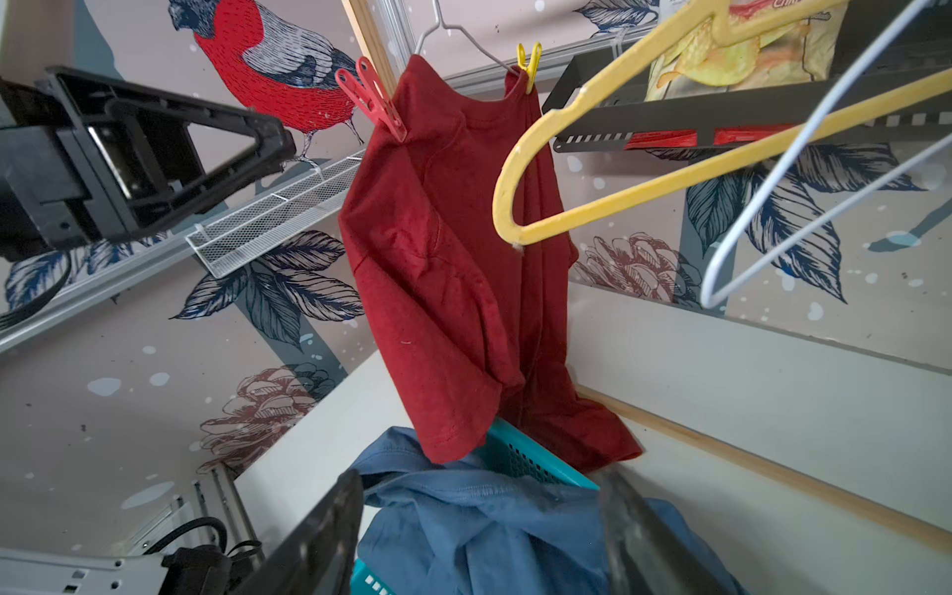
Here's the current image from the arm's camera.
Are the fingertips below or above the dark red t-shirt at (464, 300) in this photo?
Below.
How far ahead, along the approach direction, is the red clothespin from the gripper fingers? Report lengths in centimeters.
About 19.9 cm.
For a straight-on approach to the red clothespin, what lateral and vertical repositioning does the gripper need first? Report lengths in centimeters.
7.7 cm to the left, 10.0 cm up.
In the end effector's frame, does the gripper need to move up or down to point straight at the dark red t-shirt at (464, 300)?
Down.
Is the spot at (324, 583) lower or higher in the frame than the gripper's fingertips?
Lower.
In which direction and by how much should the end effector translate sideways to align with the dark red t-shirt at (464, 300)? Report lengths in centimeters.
1.4 cm to the left.
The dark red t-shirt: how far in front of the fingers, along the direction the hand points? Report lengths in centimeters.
About 20.0 cm.
